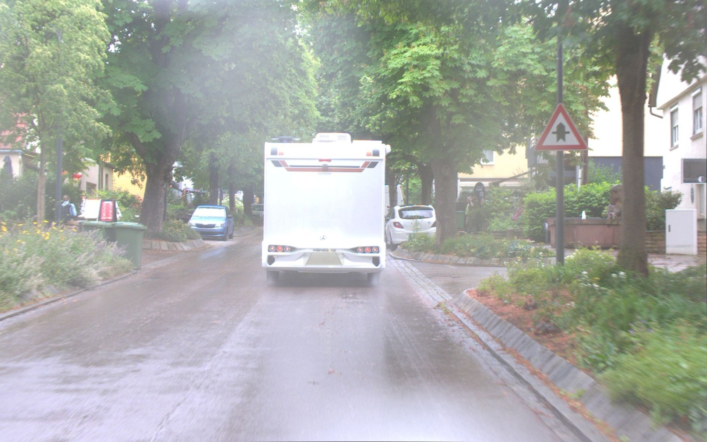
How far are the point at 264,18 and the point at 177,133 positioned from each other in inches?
218

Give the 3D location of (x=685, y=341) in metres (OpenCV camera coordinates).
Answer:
(2.22, 0.82, 8.39)

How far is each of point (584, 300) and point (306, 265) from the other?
8.67 m

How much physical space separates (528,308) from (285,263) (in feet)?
25.4

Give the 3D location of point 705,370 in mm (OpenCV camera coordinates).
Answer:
(2100, 906, 7482)

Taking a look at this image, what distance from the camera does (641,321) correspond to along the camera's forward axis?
396 inches

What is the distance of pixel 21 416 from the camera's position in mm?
8987

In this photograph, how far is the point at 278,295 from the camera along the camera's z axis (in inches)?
810

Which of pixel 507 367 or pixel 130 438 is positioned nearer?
pixel 130 438

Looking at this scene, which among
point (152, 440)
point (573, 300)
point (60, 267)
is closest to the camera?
point (152, 440)

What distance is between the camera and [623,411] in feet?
27.7

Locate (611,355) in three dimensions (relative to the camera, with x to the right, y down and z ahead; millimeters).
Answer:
(2102, 1118, 10197)

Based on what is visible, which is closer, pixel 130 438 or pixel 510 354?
pixel 130 438

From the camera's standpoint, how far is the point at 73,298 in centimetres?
2008

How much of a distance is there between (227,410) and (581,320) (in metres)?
4.75

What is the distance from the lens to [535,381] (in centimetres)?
1081

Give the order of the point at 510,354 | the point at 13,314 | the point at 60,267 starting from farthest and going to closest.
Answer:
the point at 60,267, the point at 13,314, the point at 510,354

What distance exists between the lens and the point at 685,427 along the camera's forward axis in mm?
7507

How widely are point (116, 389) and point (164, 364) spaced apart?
146 centimetres

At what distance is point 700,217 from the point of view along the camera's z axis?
1356 inches

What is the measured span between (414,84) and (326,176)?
7198 mm

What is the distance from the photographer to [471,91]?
29991 millimetres

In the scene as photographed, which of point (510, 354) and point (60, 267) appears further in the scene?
point (60, 267)
